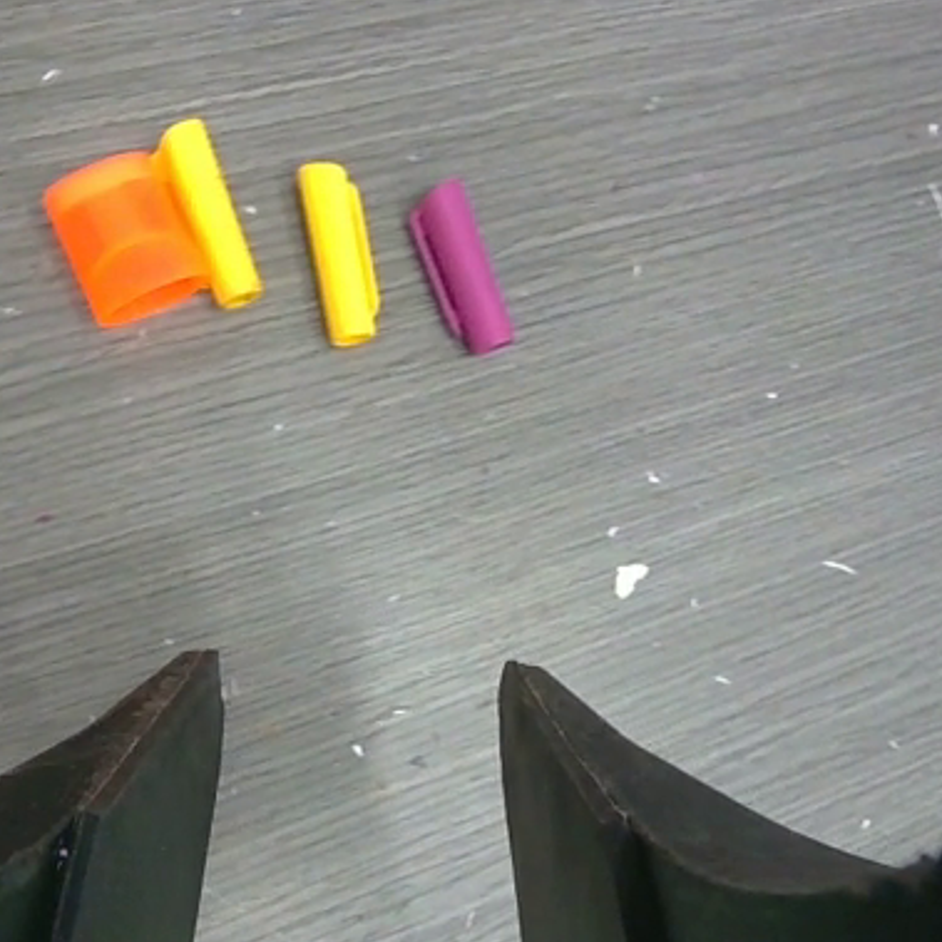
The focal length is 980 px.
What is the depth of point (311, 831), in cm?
22.6
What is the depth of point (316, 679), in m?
0.228
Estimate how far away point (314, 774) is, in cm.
22.7
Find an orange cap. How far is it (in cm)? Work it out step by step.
Position in the image: (135, 257)
Edges: (91, 164), (160, 310)
Apparent size = sqrt((160 - 91)^2 + (310 - 164)^2) = 161 px
Physical size: about 3.4 cm
Distance from the camera = focal length * physical size / apparent size = 980 * 3.4 / 161 = 20.7 cm
